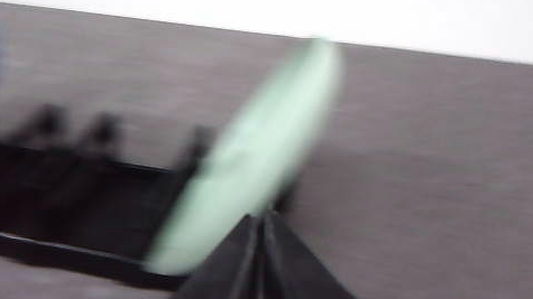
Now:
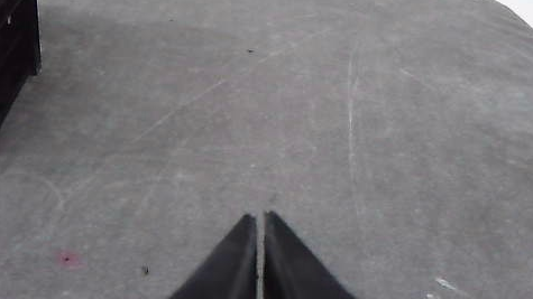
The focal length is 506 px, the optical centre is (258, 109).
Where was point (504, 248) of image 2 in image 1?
out of view
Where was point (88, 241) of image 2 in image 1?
out of view
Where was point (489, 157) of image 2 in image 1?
out of view
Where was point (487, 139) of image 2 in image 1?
out of view
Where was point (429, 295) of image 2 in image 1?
out of view
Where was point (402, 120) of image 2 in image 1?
out of view
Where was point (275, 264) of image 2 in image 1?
on the gripper
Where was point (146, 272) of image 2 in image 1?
out of view
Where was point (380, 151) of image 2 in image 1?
out of view
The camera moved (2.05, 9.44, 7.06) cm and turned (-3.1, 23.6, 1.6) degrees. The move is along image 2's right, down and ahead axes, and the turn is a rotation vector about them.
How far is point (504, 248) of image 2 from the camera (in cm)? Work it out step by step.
Same point in image 1: out of view, so can't triangulate
Depth ≈ 30.3 cm
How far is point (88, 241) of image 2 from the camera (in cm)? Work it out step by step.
Same point in image 1: out of view, so can't triangulate
Depth ≈ 24.9 cm
